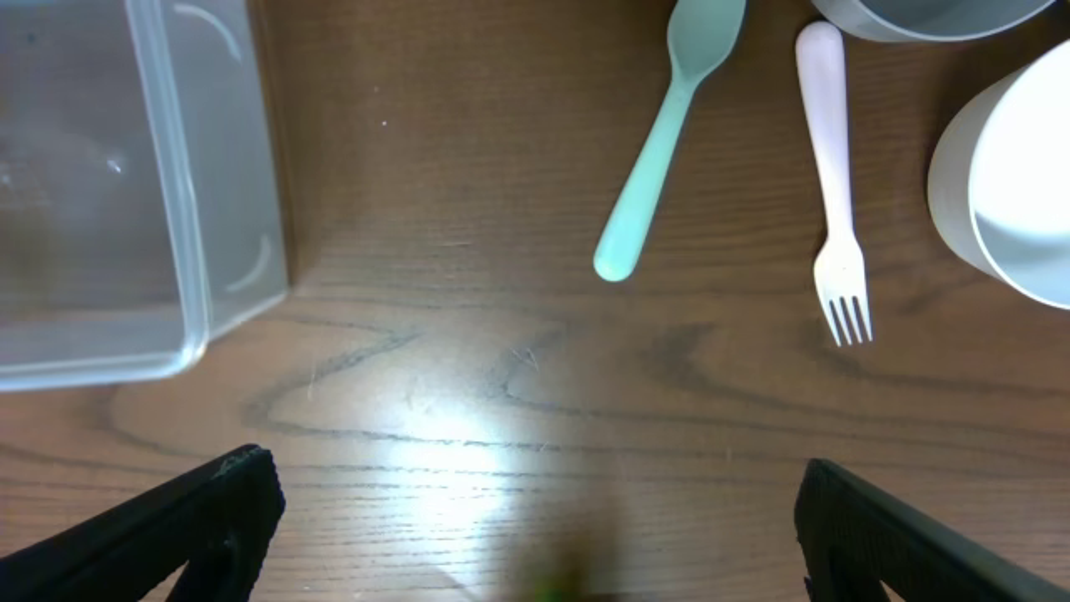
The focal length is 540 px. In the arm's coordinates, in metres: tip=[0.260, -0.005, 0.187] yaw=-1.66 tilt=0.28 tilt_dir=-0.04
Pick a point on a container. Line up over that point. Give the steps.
Container: pixel (142, 253)
Spot straight below the gripper: (537, 309)
Offset right in the picture ≈ -0.216 m
Offset up in the picture ≈ 0.030 m
Picture right, in the arm's axes = (cos(yaw), sin(yaw)) = (cos(-1.66), sin(-1.66)) = (-0.089, -0.996)
Picture up, in the arm's axes = (-sin(yaw), cos(yaw)) = (0.996, -0.089)
Move = offset right × picture right + offset up × picture up = -0.216 × (-0.089, -0.996) + 0.030 × (0.996, -0.089) = (0.049, 0.212) m
New position = tip + move = (0.260, -0.005) + (0.049, 0.212) = (0.309, 0.207) m
Length of the move = √(0.049² + 0.212²) = 0.218 m
Lined up to begin with (within 0.02 m)? 0.218 ≥ 0.02, so no
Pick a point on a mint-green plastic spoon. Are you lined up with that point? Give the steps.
Mint-green plastic spoon: pixel (696, 57)
Spot straight below the gripper: (537, 309)
Offset right in the picture ≈ 0.077 m
Offset up in the picture ≈ 0.126 m
Picture right, in the arm's axes = (cos(yaw), sin(yaw)) = (cos(-1.66), sin(-1.66)) = (-0.089, -0.996)
Picture up, in the arm's axes = (-sin(yaw), cos(yaw)) = (0.996, -0.089)
Move = offset right × picture right + offset up × picture up = 0.077 × (-0.089, -0.996) + 0.126 × (0.996, -0.089) = (0.119, -0.088) m
New position = tip + move = (0.260, -0.005) + (0.119, -0.088) = (0.379, -0.093) m
Length of the move = √(0.119² + (-0.088)²) = 0.148 m
Lined up (within 0.02 m)? 0.148 ≥ 0.02, so no
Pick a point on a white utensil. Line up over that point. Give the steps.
White utensil: pixel (820, 47)
Spot straight below the gripper: (537, 309)
Offset right in the picture ≈ 0.135 m
Offset up in the picture ≈ 0.131 m
Picture right, in the arm's axes = (cos(yaw), sin(yaw)) = (cos(-1.66), sin(-1.66)) = (-0.089, -0.996)
Picture up, in the arm's axes = (-sin(yaw), cos(yaw)) = (0.996, -0.089)
Move = offset right × picture right + offset up × picture up = 0.135 × (-0.089, -0.996) + 0.131 × (0.996, -0.089) = (0.118, -0.146) m
New position = tip + move = (0.260, -0.005) + (0.118, -0.146) = (0.378, -0.151) m
Length of the move = √(0.118² + (-0.146)²) = 0.188 m
Lined up to begin with (within 0.02 m)? 0.188 ≥ 0.02, so no
